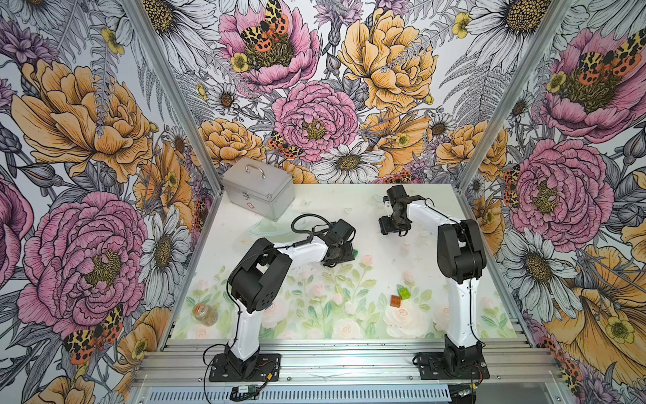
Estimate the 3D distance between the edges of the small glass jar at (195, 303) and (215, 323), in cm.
9.7
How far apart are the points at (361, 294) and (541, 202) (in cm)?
65.5
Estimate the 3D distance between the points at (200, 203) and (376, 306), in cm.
84.9
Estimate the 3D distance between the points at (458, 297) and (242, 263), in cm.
51.0
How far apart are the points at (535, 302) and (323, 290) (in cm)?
70.3
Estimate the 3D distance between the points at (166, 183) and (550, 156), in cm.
124.5
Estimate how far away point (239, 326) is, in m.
0.582
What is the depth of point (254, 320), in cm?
58.5
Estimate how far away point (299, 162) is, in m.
1.168
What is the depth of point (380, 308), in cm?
87.3
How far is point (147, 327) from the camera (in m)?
0.792
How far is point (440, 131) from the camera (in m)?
1.062
